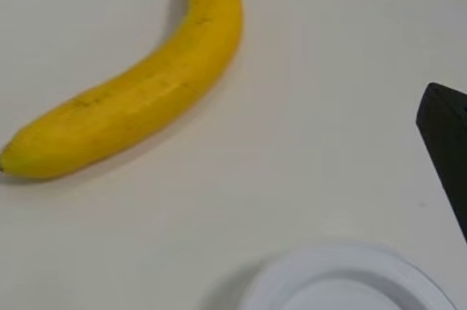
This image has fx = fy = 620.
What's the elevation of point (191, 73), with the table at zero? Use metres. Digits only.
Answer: 0.033
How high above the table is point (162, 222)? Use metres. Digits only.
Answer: 0.000
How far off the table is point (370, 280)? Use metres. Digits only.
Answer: 0.025
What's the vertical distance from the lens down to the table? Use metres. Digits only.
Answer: 0.300
